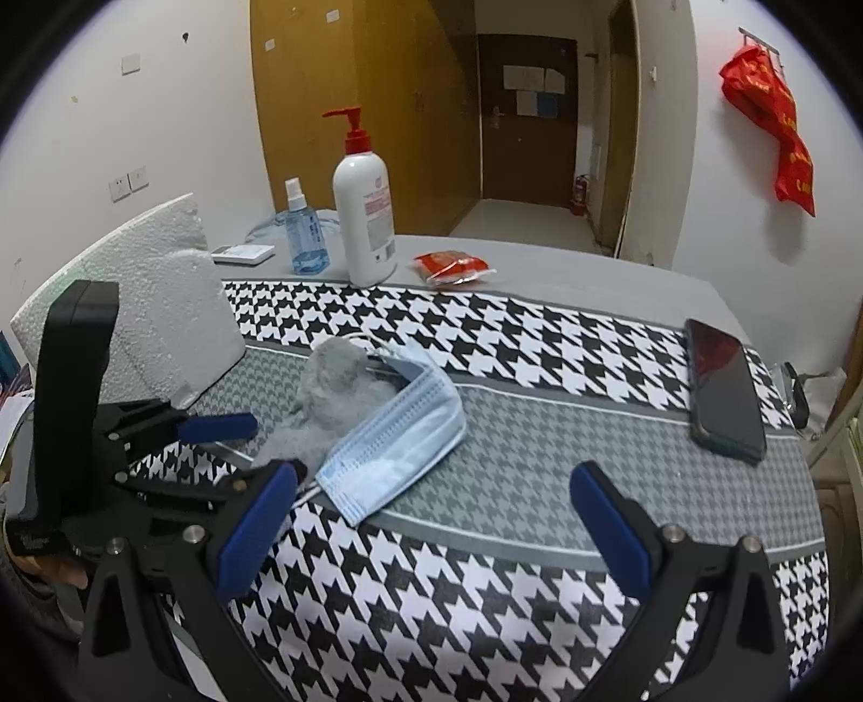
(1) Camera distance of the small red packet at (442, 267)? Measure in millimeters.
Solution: 334 millimeters
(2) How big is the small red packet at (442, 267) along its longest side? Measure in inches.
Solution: 3.0 inches
